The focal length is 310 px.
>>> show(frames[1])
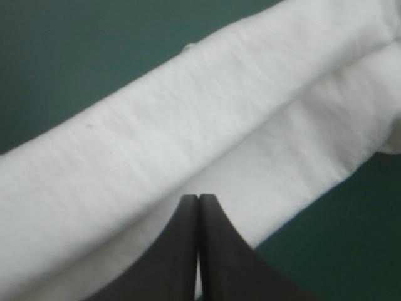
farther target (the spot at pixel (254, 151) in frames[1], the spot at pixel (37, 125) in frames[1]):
spot at pixel (254, 151) in frames[1]
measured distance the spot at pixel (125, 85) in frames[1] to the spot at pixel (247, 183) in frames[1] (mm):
94
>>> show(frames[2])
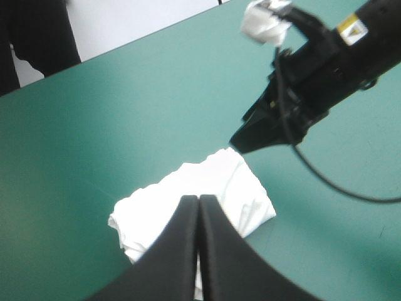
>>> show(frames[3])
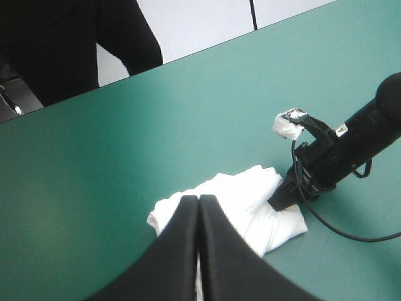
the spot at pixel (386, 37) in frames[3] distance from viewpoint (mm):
643
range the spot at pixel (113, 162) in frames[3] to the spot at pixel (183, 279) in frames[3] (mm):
519
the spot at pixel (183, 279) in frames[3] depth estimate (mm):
66
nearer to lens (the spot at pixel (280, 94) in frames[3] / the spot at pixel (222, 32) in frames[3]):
spot at pixel (280, 94) in frames[3]
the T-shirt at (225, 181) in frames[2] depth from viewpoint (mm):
457
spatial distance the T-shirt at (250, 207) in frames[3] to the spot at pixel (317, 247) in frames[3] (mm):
111
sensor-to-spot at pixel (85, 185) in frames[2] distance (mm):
498
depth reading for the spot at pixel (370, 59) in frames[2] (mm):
276
